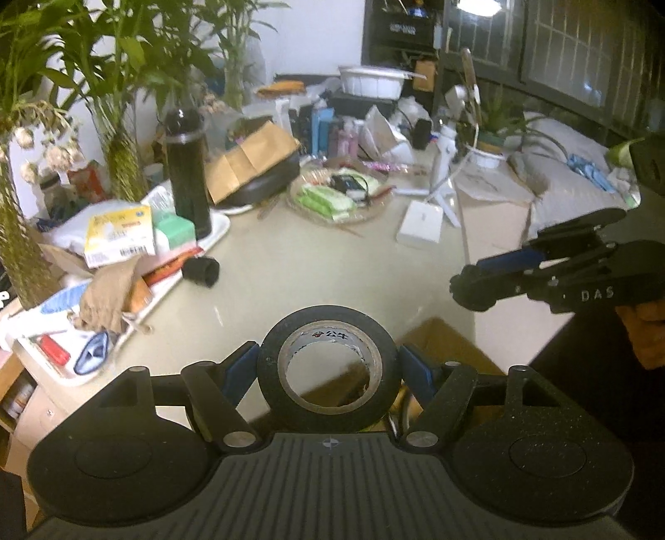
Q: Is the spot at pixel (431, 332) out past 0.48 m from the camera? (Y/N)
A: N
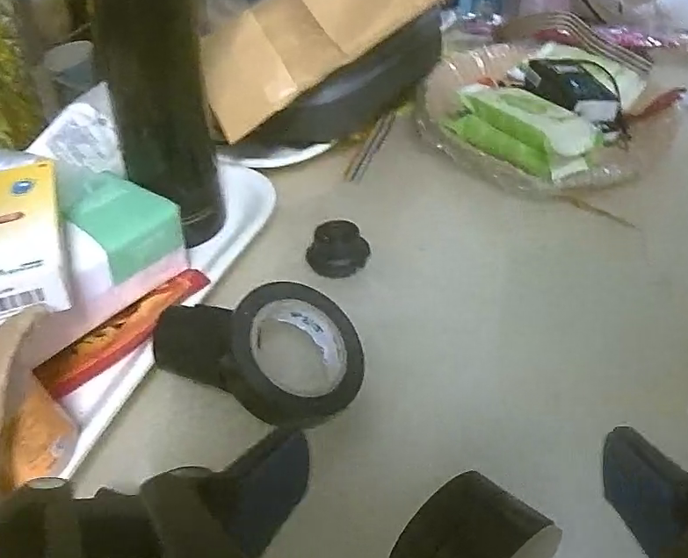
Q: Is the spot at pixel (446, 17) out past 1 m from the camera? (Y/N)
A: N
